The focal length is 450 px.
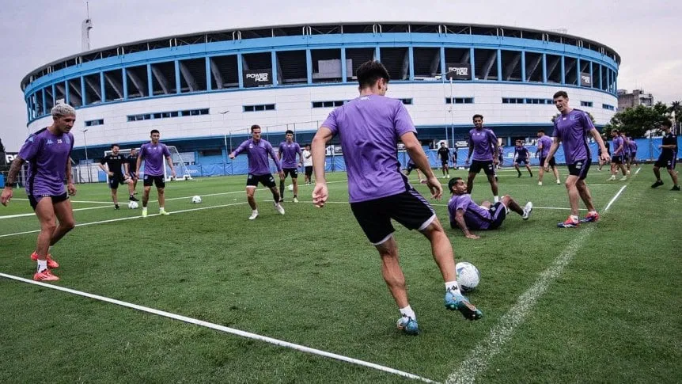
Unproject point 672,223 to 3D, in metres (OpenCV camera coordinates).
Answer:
(5.78, 0.55, 7.85)

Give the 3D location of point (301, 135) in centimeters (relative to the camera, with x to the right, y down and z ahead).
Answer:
(-469, -673, 5403)

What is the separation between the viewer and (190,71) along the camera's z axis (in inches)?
2207

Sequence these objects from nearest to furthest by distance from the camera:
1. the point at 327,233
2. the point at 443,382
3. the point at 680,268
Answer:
the point at 443,382 < the point at 680,268 < the point at 327,233

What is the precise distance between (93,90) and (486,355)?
70.4 m

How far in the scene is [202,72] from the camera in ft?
184

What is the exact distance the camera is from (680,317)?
362 cm

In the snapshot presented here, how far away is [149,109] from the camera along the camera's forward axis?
5547cm

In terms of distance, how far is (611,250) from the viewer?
6.02 meters

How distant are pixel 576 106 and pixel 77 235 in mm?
62702

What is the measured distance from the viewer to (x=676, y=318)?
3.60m

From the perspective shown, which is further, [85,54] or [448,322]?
[85,54]

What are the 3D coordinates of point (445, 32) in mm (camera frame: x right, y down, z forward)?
(12509, -19216, 54219)

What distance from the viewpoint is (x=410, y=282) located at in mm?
4957

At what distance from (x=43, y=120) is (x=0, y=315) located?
238 ft

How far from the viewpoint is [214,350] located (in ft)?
11.1

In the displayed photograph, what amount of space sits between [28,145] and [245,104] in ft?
161

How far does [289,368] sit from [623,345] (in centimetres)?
232

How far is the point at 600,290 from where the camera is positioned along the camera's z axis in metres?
4.39

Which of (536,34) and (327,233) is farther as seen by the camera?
(536,34)

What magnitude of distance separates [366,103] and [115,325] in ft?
9.63

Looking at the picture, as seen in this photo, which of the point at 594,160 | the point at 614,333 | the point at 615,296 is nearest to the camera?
the point at 614,333

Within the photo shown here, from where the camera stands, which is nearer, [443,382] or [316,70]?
[443,382]
